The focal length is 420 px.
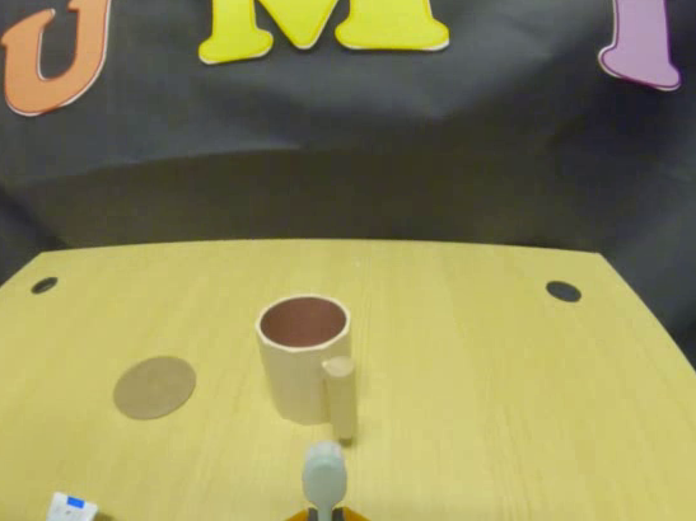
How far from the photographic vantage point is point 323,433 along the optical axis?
0.32 m

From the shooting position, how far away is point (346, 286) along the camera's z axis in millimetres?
534

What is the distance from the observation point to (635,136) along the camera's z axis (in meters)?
0.48

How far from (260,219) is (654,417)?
624 mm

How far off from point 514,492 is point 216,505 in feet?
0.77

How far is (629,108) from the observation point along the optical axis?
458mm

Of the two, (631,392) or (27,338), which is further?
(27,338)

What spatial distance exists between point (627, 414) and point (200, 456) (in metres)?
0.41

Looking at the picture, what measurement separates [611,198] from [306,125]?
48.0 centimetres

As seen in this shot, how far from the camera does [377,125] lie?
0.55 metres

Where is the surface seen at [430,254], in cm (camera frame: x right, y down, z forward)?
(12.5, -1.2, 61.2)

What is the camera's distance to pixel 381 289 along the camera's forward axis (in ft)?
1.73

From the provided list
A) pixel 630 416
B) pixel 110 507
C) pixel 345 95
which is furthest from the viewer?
pixel 345 95

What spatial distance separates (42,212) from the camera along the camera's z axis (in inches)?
26.12

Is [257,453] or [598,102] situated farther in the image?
[598,102]

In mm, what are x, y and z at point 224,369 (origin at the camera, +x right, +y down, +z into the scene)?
(-128, 124, 393)

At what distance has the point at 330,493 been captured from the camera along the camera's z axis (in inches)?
5.01

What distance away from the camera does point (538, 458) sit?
27.8cm

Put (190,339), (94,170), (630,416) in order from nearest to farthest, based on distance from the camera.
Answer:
(630,416) → (190,339) → (94,170)

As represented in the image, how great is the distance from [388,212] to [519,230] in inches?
8.35

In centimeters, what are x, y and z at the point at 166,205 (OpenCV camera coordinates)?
(-30.3, -11.8, 64.3)

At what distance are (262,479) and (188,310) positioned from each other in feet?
0.95
